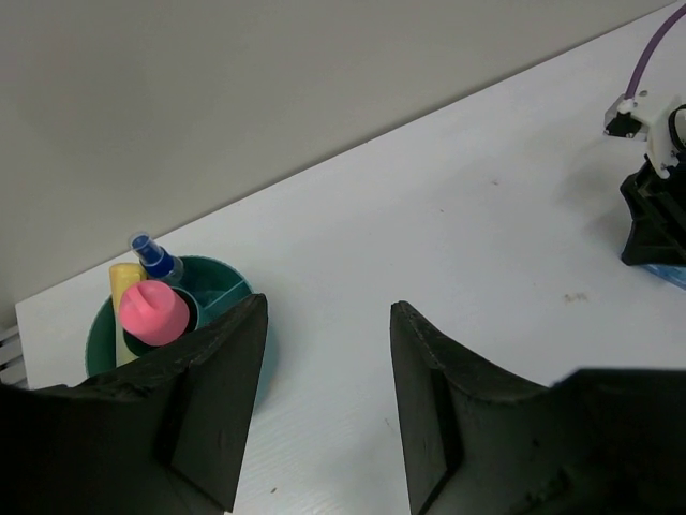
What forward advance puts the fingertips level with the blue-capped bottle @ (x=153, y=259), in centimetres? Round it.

Still 13 cm.

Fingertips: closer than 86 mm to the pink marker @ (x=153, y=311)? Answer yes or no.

no

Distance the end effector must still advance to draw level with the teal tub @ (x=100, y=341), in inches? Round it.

That'd be 4 in.

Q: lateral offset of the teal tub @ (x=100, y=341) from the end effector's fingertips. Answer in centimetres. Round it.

Around 20 cm to the left.

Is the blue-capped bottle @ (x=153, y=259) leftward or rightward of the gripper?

I'd say left.

